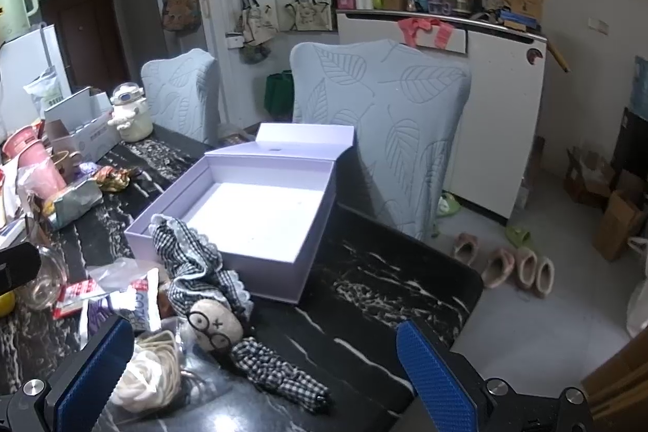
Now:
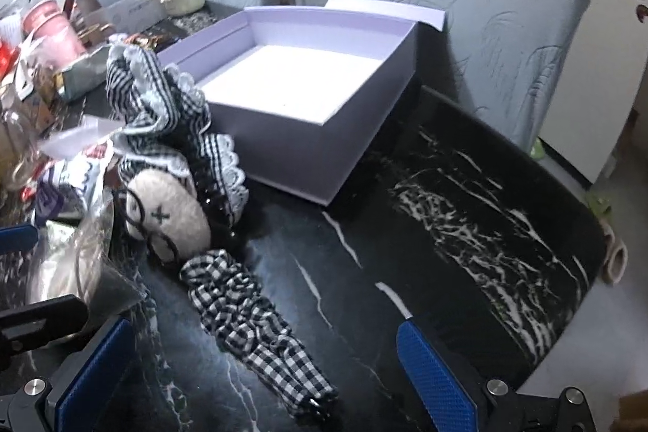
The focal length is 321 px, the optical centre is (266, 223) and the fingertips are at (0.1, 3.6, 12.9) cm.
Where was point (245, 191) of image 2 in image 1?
[251, 303]
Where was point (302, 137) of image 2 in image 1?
[279, 269]
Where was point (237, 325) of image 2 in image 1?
[271, 372]
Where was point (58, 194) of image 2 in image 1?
[118, 316]
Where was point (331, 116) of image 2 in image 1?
[297, 256]
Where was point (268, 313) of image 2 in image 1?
[285, 362]
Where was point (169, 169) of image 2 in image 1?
[215, 298]
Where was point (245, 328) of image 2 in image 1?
[275, 372]
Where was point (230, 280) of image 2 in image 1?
[260, 351]
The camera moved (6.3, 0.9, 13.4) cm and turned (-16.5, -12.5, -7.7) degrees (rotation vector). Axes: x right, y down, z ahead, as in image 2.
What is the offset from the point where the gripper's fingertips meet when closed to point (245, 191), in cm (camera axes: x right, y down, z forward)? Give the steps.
Same point in image 1: (251, 303)
Lens distortion: small
With the camera's turn undone = (251, 303) rotated by (16.5, 12.5, 7.7) degrees = (317, 211)
Disparity in x = 317 - 245 = 72 px
Pixels from centre = 317 - 266 = 51 px
Depth = (focal length × move right - pixels from centre × move ahead) / disparity = (321 × 6.3 - 51 × 13.4) / 72 = (2022.3 - 683.4) / 72 = 1338.9 / 72 = 18.6 cm
Right of the camera = (x - centre x) × depth / focal length = (245 - 266) × 18.6 / 321 = -1.2 cm
Down from the camera = (y - centre y) × depth / focal length = (191 - 223) × 18.6 / 321 = -1.9 cm
From the fingertips = (right, down, depth) - fingertips = (-1.2, -1.9, 18.6) - (0.1, 3.6, 12.9) = (-1.3, -5.5, 5.7) cm
Would closing now pinch that exact spot? no
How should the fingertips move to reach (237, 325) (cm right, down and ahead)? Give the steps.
Same point in image 1: (271, 372)
Lens distortion: small
With the camera's turn undone = (271, 372) rotated by (16.5, 12.5, 7.7) degrees = (326, 276)
Disparity in x = 326 - 237 = 89 px
Pixels from centre = 326 - 266 = 60 px
Depth = (focal length × move right - pixels from centre × move ahead) / disparity = (321 × 6.3 - 60 × 13.4) / 89 = (2022.3 - 804) / 89 = 1218.3 / 89 = 13.7 cm
Right of the camera ≈ -1.2 cm
Down from the camera ≈ 4.5 cm
From the fingertips = (right, down, depth) - fingertips = (-1.2, 4.5, 13.7) - (0.1, 3.6, 12.9) = (-1.3, 0.9, 0.8) cm
Would closing now pinch that exact spot? maybe
